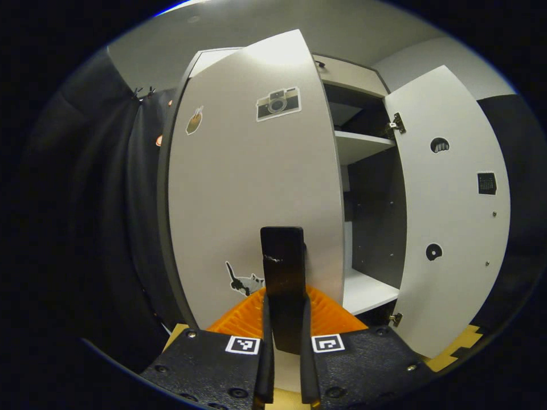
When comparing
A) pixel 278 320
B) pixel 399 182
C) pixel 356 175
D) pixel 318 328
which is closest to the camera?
pixel 318 328

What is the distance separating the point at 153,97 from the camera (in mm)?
207

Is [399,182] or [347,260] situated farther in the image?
[347,260]

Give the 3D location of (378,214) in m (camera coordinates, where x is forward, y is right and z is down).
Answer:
(0.156, 0.102, 0.010)

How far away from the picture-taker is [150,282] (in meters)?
0.203

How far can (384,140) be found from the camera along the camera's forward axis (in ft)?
0.382

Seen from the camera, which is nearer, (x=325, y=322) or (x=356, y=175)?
(x=325, y=322)

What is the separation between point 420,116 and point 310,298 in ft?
0.524

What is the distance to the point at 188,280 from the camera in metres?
0.138

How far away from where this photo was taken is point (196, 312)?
0.136 meters

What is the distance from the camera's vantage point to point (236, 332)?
6.6cm

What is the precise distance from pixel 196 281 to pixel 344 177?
0.202 meters

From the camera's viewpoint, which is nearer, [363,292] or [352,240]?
[363,292]

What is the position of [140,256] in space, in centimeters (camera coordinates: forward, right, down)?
(20.2, -19.4, 8.3)

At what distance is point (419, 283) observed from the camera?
0.093m

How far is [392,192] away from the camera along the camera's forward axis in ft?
0.432

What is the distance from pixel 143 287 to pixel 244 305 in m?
0.224

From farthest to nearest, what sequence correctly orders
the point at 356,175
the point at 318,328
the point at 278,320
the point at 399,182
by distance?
the point at 356,175, the point at 399,182, the point at 278,320, the point at 318,328

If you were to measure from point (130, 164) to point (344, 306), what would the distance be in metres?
0.321

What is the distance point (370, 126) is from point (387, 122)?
0.026 meters

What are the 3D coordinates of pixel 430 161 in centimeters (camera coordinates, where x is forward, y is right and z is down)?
(8.5, 10.4, -3.4)

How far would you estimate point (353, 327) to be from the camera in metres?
0.064
